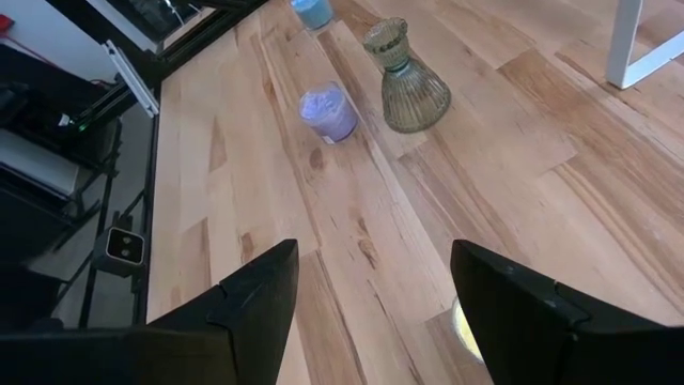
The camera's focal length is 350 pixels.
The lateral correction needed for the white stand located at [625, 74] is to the right.
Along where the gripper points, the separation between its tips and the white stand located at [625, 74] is 17.1 centimeters.
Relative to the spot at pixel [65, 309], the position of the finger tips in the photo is higher.
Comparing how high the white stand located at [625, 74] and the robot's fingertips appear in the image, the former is higher.
